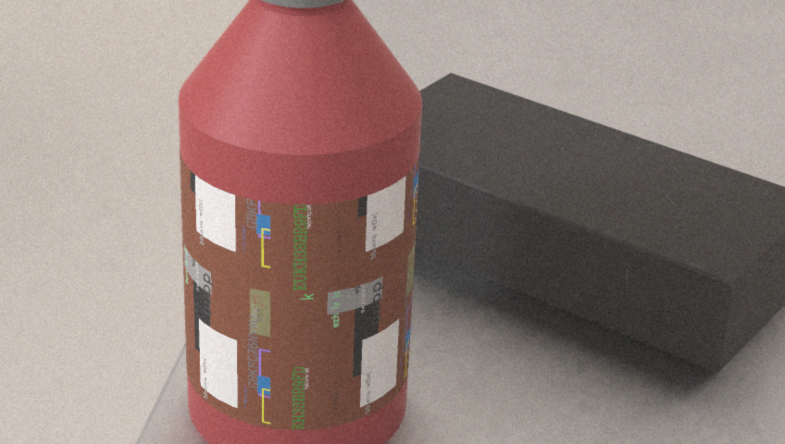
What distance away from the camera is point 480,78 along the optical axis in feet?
2.386

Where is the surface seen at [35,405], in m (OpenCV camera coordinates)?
(-0.369, 0.190, 1.699)

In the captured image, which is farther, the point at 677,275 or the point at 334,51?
the point at 677,275

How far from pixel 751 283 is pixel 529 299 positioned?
0.079 metres

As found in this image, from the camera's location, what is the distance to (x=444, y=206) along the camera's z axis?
0.583 meters

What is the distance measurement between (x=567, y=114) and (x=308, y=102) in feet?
0.671

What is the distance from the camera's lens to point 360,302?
0.466m

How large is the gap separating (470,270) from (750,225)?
0.327 feet

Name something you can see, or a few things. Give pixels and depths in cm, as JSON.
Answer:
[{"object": "box", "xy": [599, 221], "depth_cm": 55.3}]

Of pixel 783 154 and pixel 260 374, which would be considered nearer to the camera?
pixel 260 374

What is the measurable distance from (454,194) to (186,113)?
15.0cm

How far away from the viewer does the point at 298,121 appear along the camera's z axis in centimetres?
43.6

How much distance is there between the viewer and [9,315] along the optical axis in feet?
6.030

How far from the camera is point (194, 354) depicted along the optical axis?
1.607 ft

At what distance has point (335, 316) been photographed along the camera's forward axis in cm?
46.4

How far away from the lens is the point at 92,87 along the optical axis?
7.671 feet

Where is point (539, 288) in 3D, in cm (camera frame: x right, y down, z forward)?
(5.1, 2.3, 57.2)
